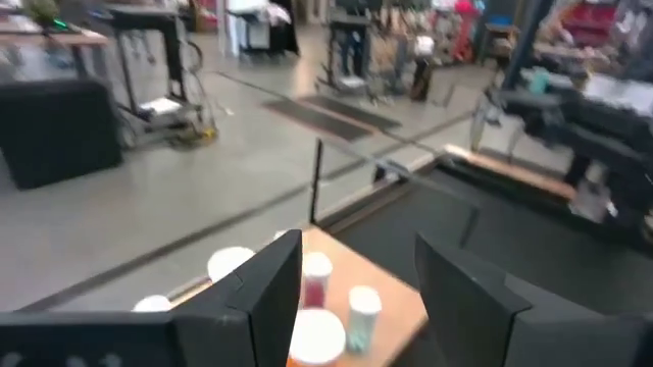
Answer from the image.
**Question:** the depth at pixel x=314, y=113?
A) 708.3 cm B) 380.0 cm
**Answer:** B

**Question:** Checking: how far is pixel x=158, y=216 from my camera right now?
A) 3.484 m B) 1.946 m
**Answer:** B

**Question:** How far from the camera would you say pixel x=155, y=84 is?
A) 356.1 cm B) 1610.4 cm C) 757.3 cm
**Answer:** A

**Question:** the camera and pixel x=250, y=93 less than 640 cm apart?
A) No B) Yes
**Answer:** B

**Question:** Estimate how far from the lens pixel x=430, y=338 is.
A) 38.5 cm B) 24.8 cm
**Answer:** A

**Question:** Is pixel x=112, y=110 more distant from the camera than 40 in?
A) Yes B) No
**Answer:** A

